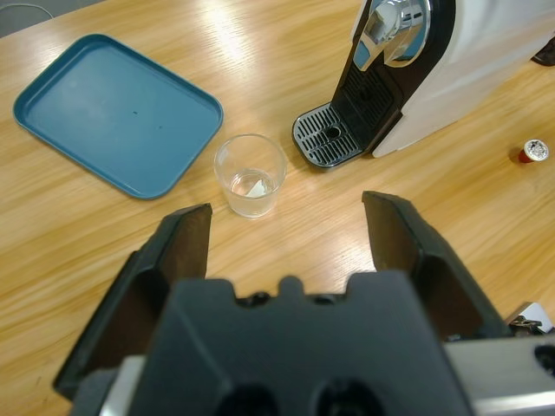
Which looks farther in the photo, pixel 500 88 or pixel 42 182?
pixel 500 88

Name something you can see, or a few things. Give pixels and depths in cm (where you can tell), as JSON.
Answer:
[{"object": "clear glass", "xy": [251, 174]}, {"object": "blue tray", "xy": [117, 112], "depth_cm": 34.0}]

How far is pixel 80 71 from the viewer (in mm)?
348

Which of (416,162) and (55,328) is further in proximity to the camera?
(416,162)

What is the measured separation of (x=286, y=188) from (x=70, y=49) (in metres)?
0.354

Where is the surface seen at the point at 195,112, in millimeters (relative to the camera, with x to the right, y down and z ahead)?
(-120, -154, 352)

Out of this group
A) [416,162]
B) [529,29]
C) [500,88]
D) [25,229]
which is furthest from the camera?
[500,88]

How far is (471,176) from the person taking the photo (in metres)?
0.378

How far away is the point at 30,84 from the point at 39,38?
94 mm

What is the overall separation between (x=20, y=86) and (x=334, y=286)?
1.633 ft

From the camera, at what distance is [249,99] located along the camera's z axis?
0.368 m

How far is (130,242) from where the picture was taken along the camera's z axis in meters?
0.306

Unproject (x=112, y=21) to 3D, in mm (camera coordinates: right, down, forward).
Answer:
(-255, -303, 374)

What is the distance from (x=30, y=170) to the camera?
1.022ft

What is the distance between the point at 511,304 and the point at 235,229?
1.236ft

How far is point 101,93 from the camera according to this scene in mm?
344

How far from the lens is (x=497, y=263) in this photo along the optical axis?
34.9 centimetres

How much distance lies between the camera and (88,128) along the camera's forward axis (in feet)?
1.086
